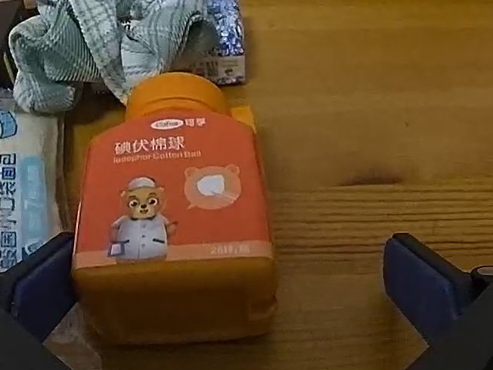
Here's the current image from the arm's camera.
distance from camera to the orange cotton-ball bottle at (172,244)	13.4cm
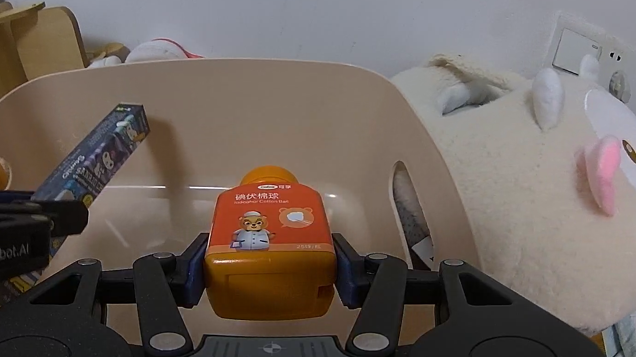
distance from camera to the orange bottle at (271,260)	11.2cm
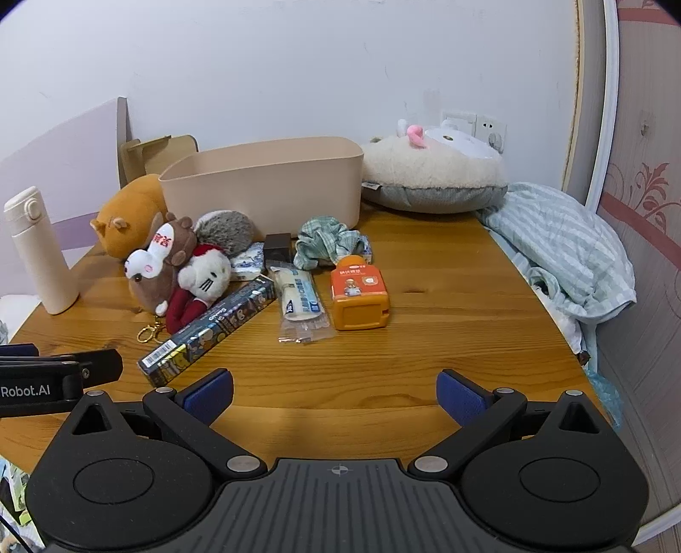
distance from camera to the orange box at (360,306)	28.4cm
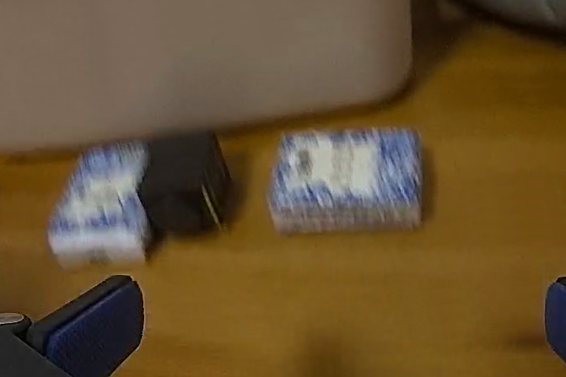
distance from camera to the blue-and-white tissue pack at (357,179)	26.8cm
